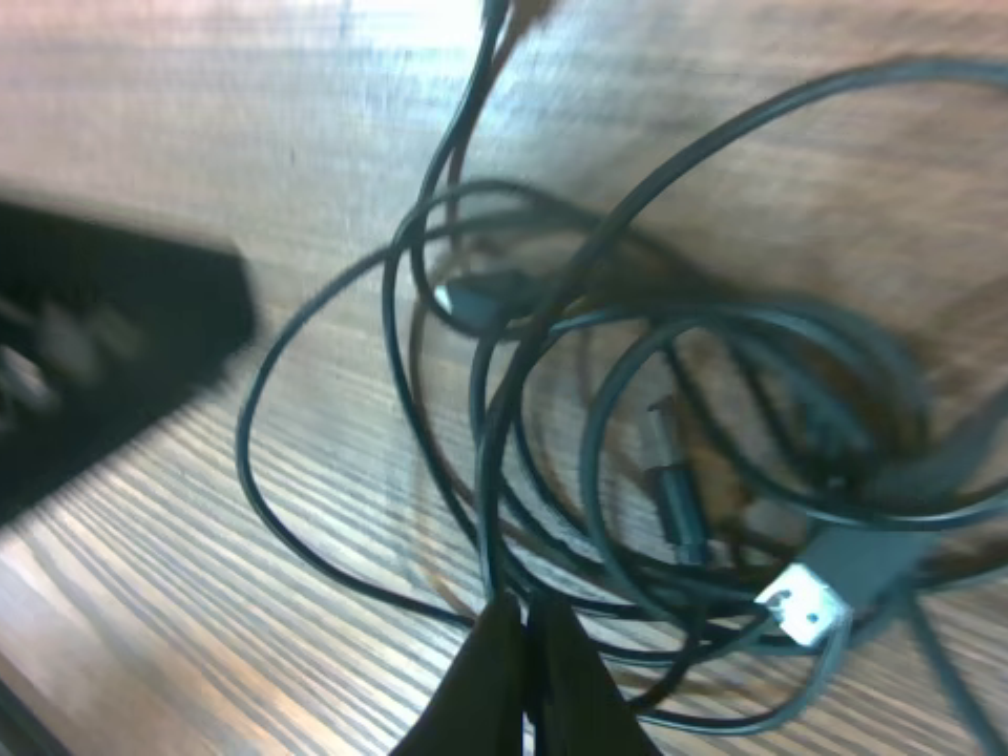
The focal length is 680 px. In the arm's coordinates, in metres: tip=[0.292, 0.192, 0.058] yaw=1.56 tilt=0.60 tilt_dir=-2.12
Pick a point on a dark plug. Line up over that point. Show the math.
Dark plug: at (670, 475)
Where the gripper would land: (676, 505)
Offset right in the picture ≈ -0.002 m
Offset up in the picture ≈ 0.006 m
Picture right, in the arm's axes = (cos(yaw), sin(yaw)) = (cos(1.56), sin(1.56)) = (0.011, 1.000)
Picture up, in the arm's axes = (-sin(yaw), cos(yaw)) = (-1.000, 0.011)
Move = offset right × picture right + offset up × picture up = -0.002 × (0.011, 1.000) + 0.006 × (-1.000, 0.011) = (-0.006, -0.002) m
New position = tip + move = (0.292, 0.192) + (-0.006, -0.002) = (0.286, 0.190) m
Distance to move = √((-0.006)² + (-0.002)²) = 0.006 m
Lined up before moving (within 0.02 m)? 0.006 < 0.02, so yes
